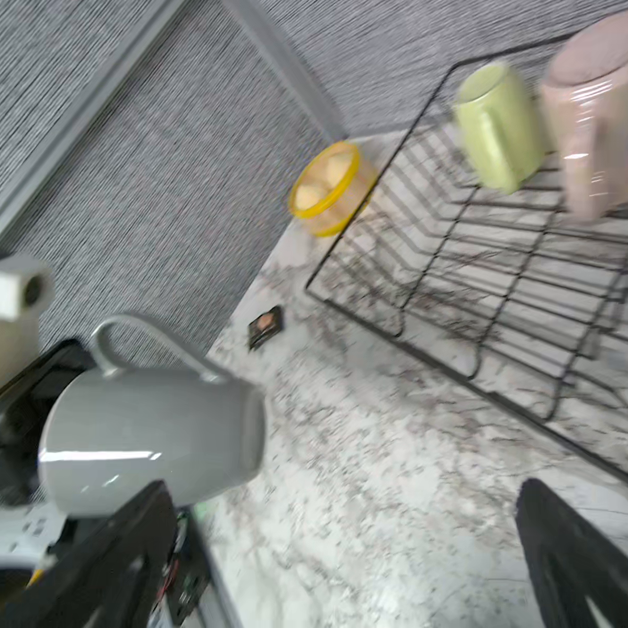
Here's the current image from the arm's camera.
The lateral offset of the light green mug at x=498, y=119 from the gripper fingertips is 0.152 metres to the right.
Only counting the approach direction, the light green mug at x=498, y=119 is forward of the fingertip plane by 0.333 metres.
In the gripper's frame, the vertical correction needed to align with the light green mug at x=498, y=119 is 0.086 metres up.
